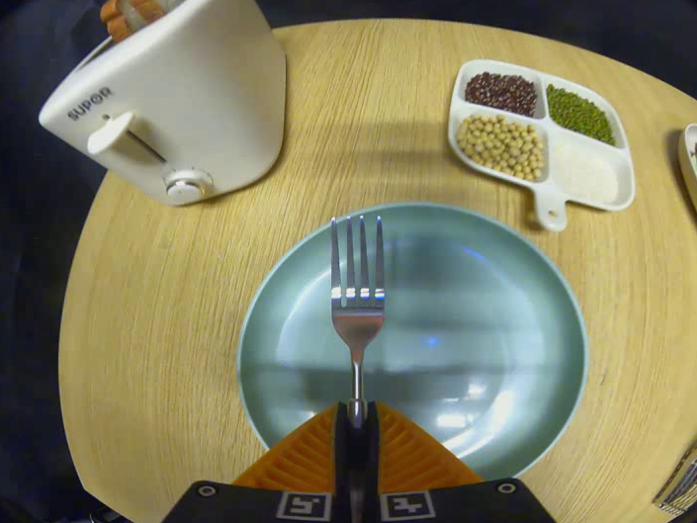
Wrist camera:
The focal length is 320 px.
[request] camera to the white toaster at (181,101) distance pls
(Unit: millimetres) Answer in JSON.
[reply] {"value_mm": 137}
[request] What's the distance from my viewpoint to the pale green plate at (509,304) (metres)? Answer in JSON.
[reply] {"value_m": 0.176}
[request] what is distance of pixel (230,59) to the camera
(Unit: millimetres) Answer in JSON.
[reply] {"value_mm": 151}
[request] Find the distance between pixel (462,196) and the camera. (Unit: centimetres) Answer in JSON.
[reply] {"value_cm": 21.4}
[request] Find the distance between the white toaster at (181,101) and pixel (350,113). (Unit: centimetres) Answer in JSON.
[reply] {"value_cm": 15.9}
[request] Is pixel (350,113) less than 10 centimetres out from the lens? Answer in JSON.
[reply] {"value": false}
